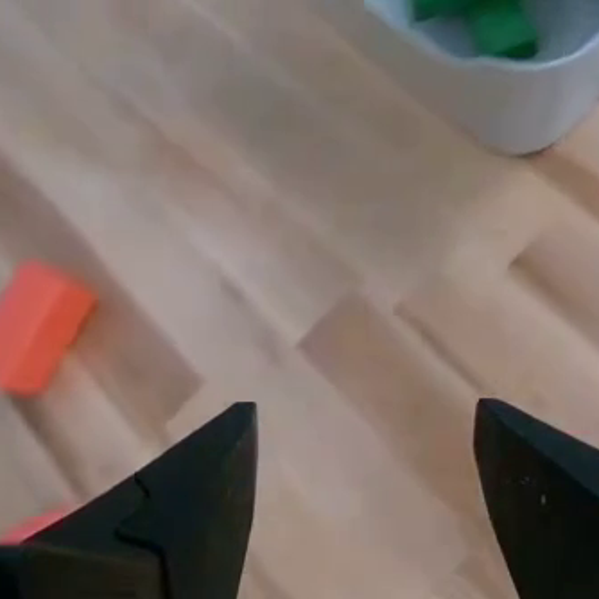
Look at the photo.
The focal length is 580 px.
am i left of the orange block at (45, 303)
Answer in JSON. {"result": false}
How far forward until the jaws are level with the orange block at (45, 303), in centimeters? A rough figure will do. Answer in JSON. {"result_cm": 17}
